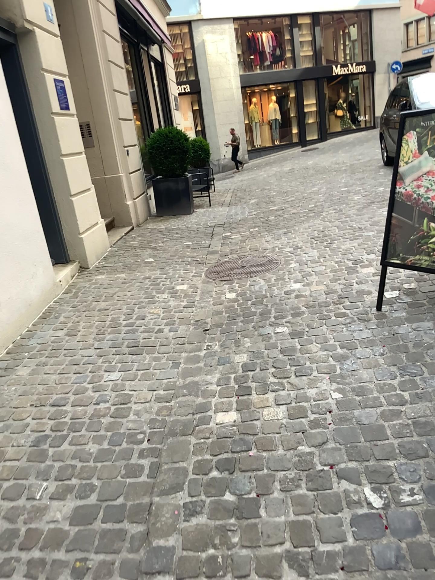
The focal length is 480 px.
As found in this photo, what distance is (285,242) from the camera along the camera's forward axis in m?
4.71

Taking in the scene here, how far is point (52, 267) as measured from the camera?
4367mm

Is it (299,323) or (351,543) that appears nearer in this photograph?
(351,543)

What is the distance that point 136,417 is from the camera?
91.6 inches

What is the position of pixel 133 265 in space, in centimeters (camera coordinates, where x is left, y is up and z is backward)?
(81, 18, -472)

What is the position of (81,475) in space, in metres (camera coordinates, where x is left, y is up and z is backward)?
(0.56, -0.80, -2.00)

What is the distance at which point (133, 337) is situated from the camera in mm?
3154

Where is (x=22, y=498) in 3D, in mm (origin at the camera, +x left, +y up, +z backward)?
(768, -852, -1910)

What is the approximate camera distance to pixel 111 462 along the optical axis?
2.06 meters

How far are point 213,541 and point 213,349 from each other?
4.31 ft

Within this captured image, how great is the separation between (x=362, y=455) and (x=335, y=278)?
1860 millimetres

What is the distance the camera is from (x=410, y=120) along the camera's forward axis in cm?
271

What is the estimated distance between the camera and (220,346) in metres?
2.88

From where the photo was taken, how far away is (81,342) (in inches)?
125

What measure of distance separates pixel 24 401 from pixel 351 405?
1.66 m

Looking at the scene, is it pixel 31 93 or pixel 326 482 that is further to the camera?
pixel 31 93

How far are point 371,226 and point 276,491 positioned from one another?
3.43 metres

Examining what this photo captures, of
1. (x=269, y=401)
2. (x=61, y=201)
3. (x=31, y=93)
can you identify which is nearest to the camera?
(x=269, y=401)

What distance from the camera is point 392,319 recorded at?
276 centimetres

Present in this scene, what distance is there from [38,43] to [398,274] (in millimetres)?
3644

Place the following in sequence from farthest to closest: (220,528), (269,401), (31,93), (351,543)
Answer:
(31,93)
(269,401)
(220,528)
(351,543)

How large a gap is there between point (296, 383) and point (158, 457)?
753 mm

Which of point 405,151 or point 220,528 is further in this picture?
point 405,151
